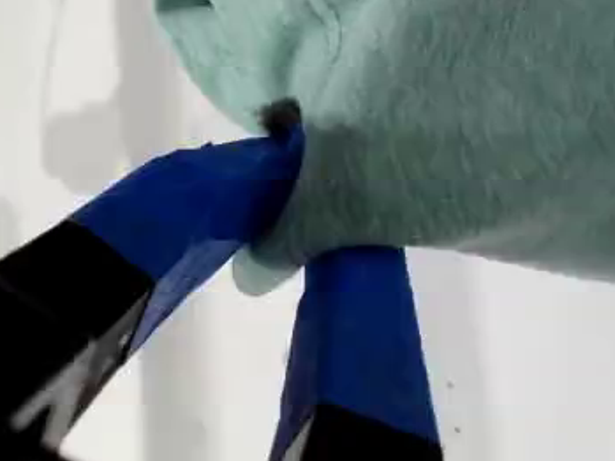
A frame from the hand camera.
the point at (503,356) camera depth (cm) ... 28.9
the point at (577,363) depth value (cm) ... 27.1
line length the point at (489,368) to the point at (608,373) (cm) ... 4.2
depth at the point at (573,386) (cm) ... 27.2
the point at (538,451) depth from viewpoint (cm) ... 28.2
the point at (489,368) range from camera (cm) ... 29.3
